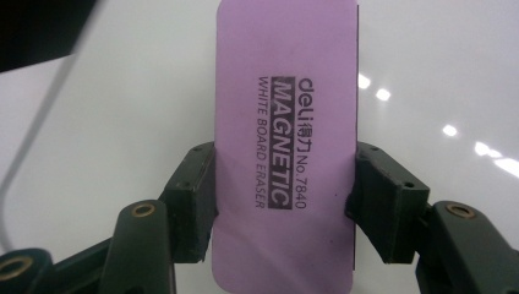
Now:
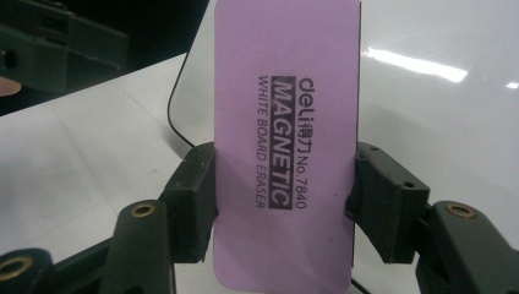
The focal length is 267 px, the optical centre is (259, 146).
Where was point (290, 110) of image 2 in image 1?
moved
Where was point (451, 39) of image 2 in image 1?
out of view
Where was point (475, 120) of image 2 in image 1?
out of view
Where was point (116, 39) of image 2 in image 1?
out of view
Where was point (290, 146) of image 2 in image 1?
moved
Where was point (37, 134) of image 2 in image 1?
out of view
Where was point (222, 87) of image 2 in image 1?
moved
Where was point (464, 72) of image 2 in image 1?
out of view
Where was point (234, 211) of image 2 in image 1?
moved
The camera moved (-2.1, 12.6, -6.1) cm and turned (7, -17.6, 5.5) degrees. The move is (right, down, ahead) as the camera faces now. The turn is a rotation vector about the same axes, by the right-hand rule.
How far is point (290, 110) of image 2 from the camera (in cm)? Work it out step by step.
Same point in image 1: it moved, so can't triangulate
Estimated depth ≈ 8.6 cm
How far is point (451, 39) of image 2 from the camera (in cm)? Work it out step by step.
Same point in image 1: out of view, so can't triangulate
Estimated depth ≈ 14.3 cm
